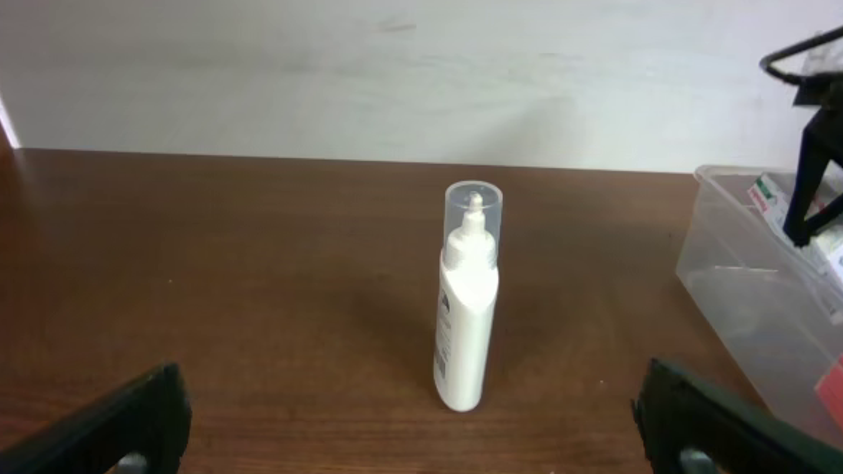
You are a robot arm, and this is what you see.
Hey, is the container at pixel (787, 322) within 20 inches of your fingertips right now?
Yep
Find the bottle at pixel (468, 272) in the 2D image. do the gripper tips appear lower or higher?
Lower
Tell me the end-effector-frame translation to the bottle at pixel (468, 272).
Right: 1.1 inches, down: 2.4 inches, forward: 5.4 inches
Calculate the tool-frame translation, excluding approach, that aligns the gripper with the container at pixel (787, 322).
Right: 8.9 inches, down: 4.2 inches
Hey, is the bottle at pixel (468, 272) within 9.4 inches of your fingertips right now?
Yep
